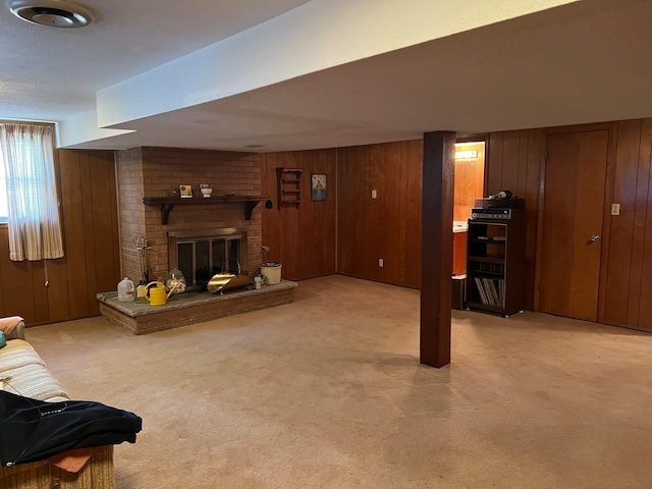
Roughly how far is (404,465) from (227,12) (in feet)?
7.31

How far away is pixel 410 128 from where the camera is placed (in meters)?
3.22

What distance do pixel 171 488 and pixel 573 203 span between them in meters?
4.46

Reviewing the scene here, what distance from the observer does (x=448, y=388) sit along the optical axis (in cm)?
318

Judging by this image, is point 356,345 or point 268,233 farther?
point 268,233

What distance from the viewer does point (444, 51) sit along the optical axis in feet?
4.58

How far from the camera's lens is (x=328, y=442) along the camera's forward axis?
253cm

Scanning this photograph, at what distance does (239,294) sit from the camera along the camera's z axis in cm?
502

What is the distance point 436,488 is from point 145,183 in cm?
388

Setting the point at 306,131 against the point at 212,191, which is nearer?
the point at 306,131

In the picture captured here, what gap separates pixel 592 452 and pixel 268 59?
255 cm

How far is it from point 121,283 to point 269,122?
280 centimetres

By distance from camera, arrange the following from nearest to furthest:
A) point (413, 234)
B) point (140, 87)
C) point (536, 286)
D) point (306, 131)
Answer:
1. point (140, 87)
2. point (306, 131)
3. point (536, 286)
4. point (413, 234)

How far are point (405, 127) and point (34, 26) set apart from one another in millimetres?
2193

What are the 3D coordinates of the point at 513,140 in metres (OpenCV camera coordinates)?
(2.10, -1.16, 5.07)

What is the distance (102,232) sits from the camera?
16.7 feet

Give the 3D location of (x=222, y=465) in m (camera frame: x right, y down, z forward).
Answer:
(-0.53, 1.13, 2.33)

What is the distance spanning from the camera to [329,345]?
13.3ft

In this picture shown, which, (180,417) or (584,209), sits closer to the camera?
(180,417)

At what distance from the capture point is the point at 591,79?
5.84 feet

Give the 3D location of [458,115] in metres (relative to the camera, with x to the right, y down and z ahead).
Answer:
(0.78, -0.76, 2.67)

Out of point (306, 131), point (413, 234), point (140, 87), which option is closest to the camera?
point (140, 87)

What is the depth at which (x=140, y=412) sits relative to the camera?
9.43 ft
